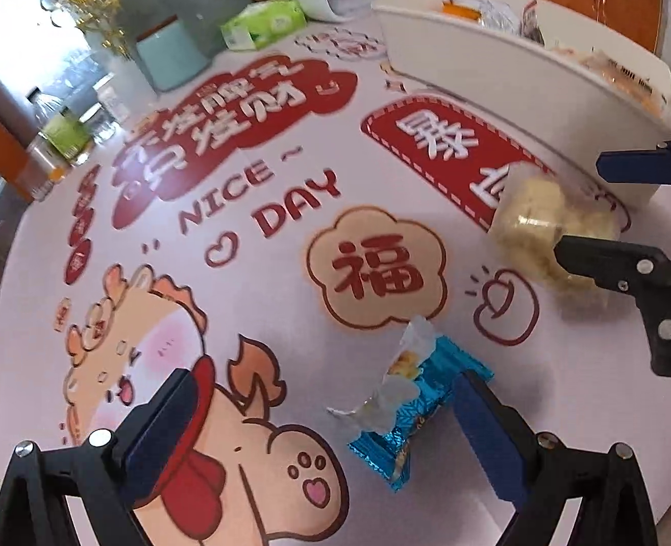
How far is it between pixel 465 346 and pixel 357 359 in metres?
0.06

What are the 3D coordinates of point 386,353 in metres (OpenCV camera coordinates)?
(0.027, 0.042, 0.161)

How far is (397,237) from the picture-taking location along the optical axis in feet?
0.64

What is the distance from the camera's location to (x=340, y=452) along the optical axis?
0.14 m

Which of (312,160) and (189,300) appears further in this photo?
(312,160)

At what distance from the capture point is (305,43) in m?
0.41

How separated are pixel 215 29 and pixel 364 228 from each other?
24.81 inches

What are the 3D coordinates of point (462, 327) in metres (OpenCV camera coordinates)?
(0.069, 0.029, 0.159)

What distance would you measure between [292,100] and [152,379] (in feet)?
1.00

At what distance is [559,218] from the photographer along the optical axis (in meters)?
0.14

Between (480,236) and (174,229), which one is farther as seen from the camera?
(174,229)

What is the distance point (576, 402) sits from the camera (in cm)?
12.2

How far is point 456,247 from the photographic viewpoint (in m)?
0.18

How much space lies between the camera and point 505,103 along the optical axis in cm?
21.2

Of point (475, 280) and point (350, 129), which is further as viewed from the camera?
point (350, 129)

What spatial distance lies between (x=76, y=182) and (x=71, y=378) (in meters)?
0.39

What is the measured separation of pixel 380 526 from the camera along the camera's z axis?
116mm

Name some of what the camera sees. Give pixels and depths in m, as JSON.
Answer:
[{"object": "blue foil snack packet", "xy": [418, 401], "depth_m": 0.120}]
